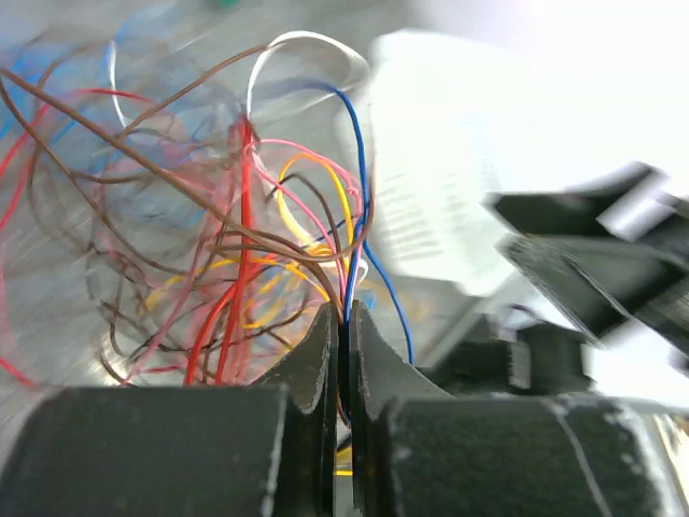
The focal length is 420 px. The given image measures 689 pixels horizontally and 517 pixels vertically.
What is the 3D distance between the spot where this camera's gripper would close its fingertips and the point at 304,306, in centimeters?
24.9

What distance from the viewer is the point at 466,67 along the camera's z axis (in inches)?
22.47

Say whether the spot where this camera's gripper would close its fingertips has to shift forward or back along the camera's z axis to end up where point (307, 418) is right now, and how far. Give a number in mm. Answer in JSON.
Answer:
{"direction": "back", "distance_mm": 107}

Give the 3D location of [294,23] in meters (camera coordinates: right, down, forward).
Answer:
(-0.065, -0.274, 0.485)

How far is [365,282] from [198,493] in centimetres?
43.7

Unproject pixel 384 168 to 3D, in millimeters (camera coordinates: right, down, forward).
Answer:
(34, -90, 415)

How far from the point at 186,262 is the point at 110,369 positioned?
9.2 centimetres

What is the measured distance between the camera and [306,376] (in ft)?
0.271

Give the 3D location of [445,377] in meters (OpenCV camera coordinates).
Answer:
(0.115, 0.142, 0.511)

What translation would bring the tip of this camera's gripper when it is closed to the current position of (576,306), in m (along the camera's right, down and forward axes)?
(0.139, 0.010, 0.105)

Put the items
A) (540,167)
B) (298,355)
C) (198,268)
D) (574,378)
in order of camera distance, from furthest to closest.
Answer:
(540,167)
(574,378)
(198,268)
(298,355)

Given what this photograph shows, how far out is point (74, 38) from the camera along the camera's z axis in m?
0.304

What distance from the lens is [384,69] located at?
0.447 m

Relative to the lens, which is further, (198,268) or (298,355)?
(198,268)

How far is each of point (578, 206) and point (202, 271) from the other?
0.297m

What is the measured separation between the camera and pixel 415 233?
1.359ft

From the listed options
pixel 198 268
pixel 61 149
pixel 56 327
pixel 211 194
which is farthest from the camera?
pixel 211 194

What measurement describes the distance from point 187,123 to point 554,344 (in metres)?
0.416

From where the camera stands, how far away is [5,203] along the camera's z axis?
0.250m

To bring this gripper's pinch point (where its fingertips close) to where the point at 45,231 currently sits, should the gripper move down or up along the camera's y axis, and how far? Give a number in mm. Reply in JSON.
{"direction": "up", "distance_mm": 37}

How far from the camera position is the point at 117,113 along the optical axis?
0.313 metres

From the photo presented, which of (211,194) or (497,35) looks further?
(497,35)

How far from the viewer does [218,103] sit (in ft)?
1.249

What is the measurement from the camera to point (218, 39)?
399 mm

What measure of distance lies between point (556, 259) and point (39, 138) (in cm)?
33.5

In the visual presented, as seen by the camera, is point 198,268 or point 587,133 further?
point 587,133
